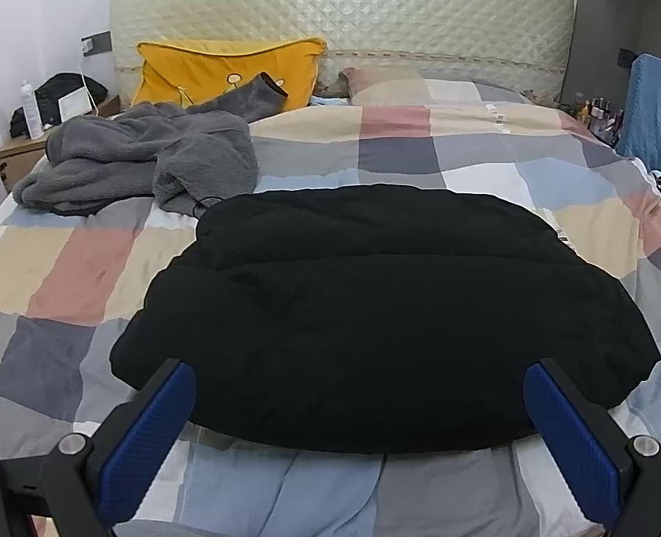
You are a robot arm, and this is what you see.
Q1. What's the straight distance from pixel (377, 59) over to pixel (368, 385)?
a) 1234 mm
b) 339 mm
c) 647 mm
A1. a

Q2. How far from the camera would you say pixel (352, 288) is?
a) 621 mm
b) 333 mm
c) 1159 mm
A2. b

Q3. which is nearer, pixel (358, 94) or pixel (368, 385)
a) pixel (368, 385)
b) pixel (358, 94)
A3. a

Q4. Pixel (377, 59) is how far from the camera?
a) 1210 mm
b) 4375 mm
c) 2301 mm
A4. a

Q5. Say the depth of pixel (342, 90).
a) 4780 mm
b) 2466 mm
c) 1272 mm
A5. c

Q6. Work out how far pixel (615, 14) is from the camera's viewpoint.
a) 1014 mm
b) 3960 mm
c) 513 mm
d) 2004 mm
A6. a

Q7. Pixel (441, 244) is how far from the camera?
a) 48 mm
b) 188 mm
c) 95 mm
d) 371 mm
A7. d

